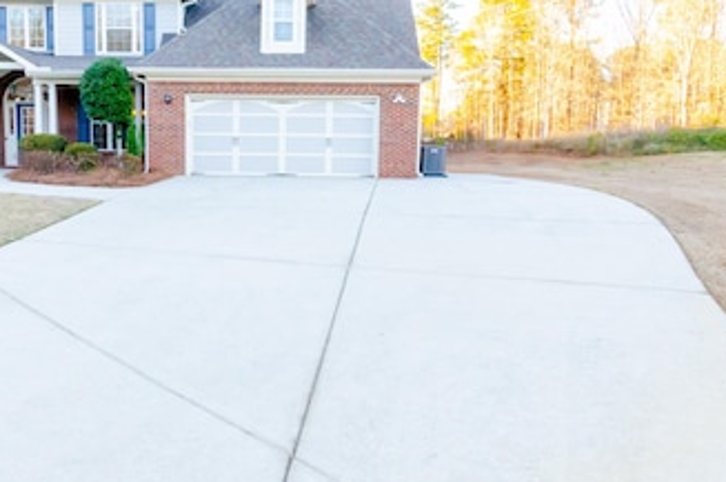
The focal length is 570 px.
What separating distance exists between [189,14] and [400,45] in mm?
6699

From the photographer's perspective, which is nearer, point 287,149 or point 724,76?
point 287,149

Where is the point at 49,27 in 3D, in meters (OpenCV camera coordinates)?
(-9.36, -6.34, 15.41)

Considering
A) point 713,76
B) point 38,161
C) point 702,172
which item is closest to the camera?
point 38,161

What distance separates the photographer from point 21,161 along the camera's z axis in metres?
13.9

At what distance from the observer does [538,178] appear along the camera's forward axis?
15.3 meters

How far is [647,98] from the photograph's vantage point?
3141cm

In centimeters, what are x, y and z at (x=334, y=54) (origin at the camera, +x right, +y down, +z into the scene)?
(-78, -469, 1381)

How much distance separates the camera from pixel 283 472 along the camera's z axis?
282 centimetres

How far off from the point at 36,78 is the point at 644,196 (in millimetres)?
14604

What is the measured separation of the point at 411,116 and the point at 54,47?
10.6 metres

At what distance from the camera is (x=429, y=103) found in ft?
136

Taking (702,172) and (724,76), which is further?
(724,76)

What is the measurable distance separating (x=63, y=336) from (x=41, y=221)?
14.9 ft

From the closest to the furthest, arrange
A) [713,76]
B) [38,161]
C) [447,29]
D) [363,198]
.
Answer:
[363,198] → [38,161] → [713,76] → [447,29]

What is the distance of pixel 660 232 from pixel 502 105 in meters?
31.1

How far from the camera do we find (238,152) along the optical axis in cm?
1392

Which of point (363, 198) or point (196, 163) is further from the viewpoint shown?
point (196, 163)

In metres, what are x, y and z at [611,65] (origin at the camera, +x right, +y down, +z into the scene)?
(13.39, -9.85, 32.37)

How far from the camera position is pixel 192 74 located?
43.3 feet

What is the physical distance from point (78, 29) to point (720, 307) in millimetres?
16401

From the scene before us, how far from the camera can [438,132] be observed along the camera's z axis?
35205 mm

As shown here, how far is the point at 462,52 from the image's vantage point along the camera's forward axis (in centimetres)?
3639
